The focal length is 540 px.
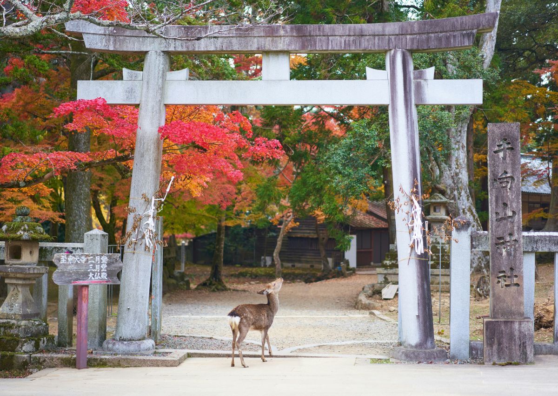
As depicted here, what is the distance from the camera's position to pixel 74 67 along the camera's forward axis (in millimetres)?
14195

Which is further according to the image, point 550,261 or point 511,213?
point 550,261

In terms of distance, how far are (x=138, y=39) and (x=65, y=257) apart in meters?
3.59

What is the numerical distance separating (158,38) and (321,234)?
24.8 meters

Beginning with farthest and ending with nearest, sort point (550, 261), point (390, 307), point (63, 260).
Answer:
point (550, 261), point (390, 307), point (63, 260)

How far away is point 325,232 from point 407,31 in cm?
2481

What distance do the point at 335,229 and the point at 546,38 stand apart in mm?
12405

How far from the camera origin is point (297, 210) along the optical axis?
873 inches

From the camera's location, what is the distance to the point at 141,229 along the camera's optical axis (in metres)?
8.46

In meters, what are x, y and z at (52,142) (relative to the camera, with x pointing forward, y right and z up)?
(16.12, -6.78, 1.66)

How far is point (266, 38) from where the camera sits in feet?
27.8

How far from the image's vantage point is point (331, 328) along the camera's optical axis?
13219mm

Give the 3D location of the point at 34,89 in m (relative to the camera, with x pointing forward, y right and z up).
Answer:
(13.40, -6.07, 2.70)

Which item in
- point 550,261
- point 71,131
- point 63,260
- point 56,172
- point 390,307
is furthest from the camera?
point 550,261

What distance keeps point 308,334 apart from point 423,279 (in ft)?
15.3

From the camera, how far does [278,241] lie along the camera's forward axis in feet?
90.4

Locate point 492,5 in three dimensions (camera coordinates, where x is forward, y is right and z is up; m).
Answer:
(18.81, 7.44, 6.70)

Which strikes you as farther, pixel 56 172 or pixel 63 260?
pixel 56 172

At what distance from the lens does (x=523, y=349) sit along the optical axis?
750 cm

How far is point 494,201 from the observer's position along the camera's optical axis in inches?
305

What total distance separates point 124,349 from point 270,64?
494 cm

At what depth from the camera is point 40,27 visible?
6.25m

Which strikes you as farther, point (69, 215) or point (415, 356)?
point (69, 215)
